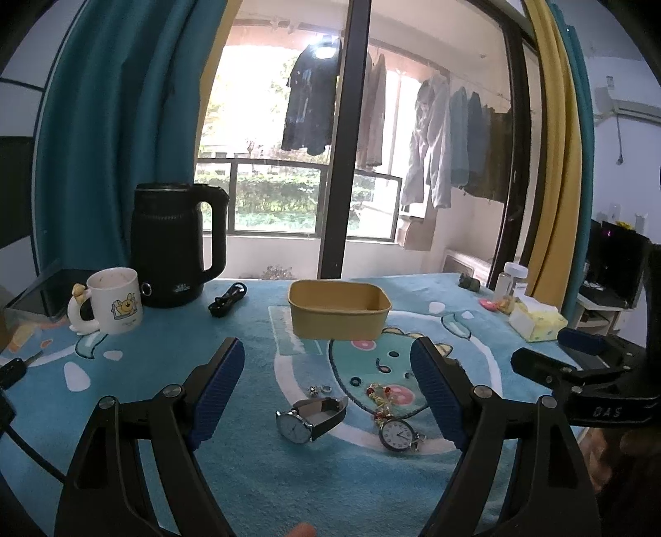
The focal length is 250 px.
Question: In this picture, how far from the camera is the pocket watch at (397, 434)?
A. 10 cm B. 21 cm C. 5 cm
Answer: B. 21 cm

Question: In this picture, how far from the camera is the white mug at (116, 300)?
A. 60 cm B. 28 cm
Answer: B. 28 cm

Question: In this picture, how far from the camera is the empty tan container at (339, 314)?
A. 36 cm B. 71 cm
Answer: A. 36 cm

